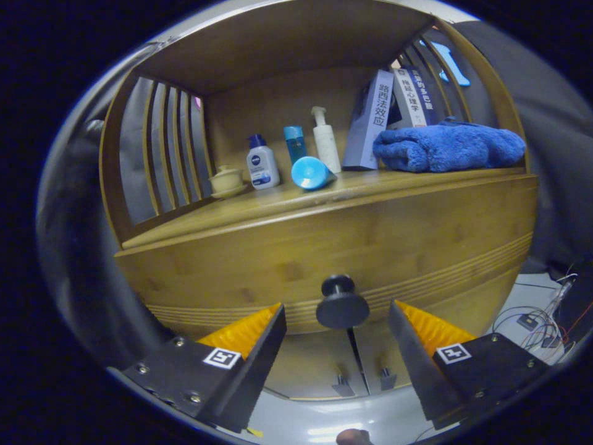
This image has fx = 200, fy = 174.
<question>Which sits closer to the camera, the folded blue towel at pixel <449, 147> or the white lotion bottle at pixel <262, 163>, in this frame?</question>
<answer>Measured from the camera, the closer of the folded blue towel at pixel <449, 147> and the white lotion bottle at pixel <262, 163> is the folded blue towel.</answer>
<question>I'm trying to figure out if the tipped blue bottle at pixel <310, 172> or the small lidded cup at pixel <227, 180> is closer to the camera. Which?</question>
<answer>Of the tipped blue bottle at pixel <310, 172> and the small lidded cup at pixel <227, 180>, the one in front from the camera's view is the tipped blue bottle.</answer>
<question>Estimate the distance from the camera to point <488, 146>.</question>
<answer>From the lens, point <488, 146> is about 119 mm away.</answer>
